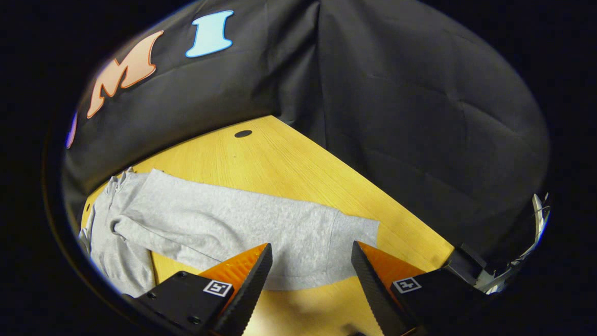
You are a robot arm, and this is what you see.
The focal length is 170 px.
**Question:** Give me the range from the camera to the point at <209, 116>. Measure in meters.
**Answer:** 0.490 meters

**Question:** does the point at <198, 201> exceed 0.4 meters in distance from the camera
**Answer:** nope

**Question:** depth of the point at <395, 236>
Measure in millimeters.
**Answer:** 157 millimeters

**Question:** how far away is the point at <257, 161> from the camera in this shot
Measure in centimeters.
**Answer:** 31.3 centimeters

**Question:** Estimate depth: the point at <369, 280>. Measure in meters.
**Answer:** 0.078 meters

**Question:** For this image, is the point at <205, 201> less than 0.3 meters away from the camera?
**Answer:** yep

